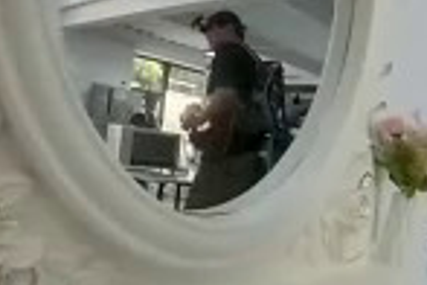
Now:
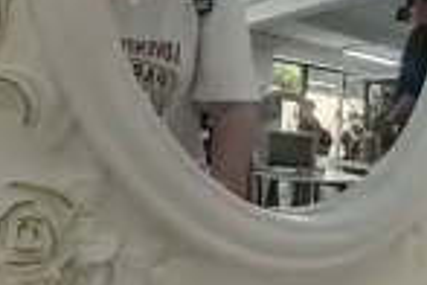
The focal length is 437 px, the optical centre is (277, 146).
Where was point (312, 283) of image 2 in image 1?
[218, 283]
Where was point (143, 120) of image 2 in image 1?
[75, 118]
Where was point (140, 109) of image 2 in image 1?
[72, 106]
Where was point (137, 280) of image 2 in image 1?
out of view
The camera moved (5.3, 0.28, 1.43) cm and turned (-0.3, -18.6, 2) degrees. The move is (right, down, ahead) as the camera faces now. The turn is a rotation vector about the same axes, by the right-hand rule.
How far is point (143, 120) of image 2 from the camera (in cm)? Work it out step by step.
In image 1: (75, 118)
Lens distortion: too large to triangulate
Estimated depth ≈ 30.1 cm
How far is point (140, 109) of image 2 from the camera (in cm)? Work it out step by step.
In image 1: (72, 106)
Lens distortion: too large to triangulate
Estimated depth ≈ 29.9 cm
